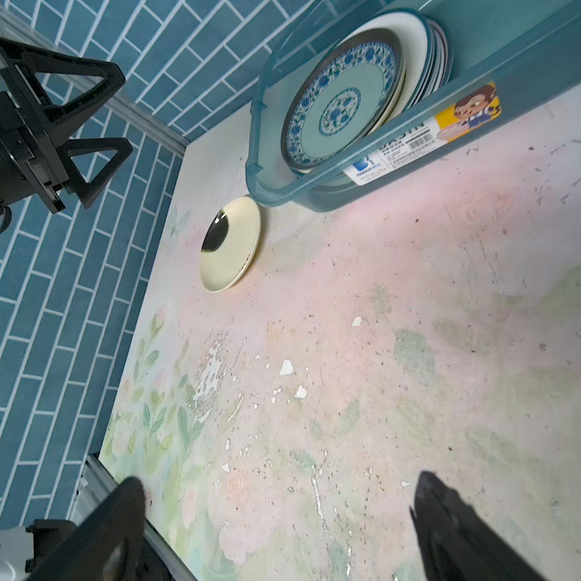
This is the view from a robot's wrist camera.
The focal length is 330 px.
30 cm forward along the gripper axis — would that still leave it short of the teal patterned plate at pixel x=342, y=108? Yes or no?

Yes.

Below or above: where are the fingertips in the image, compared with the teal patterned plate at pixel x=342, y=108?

In the image, the fingertips are below the teal patterned plate at pixel x=342, y=108.

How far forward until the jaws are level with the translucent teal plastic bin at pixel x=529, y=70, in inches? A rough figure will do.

Along the gripper's pointing direction, the translucent teal plastic bin at pixel x=529, y=70 lies ahead of the fingertips by 8 in.

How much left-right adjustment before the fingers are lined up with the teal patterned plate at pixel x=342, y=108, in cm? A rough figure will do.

To line the gripper up with the teal patterned plate at pixel x=342, y=108, it needs to move 8 cm right.

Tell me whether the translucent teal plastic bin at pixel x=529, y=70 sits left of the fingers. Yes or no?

No.

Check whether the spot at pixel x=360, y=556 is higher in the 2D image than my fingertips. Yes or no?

No.

